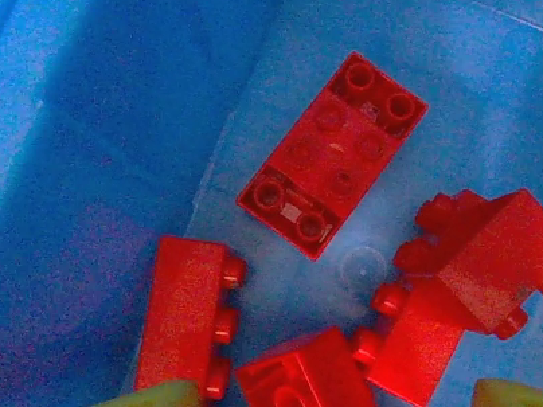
The lateral and vertical move bringing the gripper in line with the blue tray at <32, 31> is 0.044 metres left and 0.062 metres up.
The blue tray at <32, 31> has a depth from the camera of 0.076 metres.
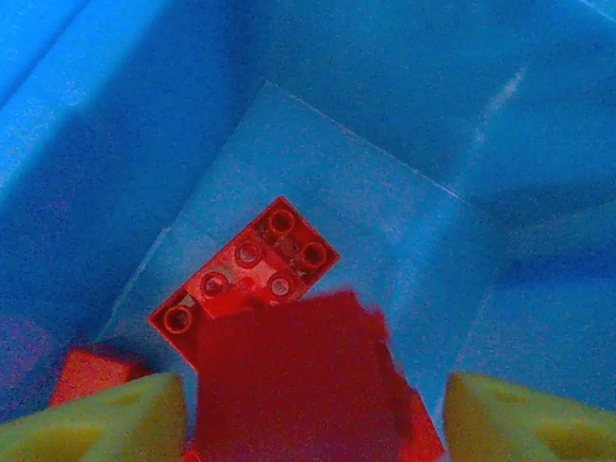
The blurred red block at <294, 390> has a depth from the camera of 0.103 metres.
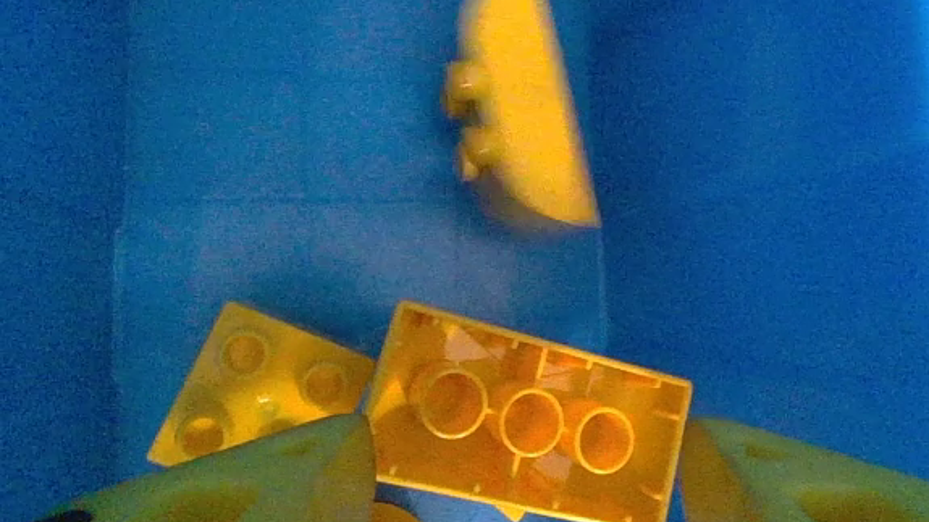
The blurred yellow brick at <517, 99> has a depth from the camera of 0.155 metres.
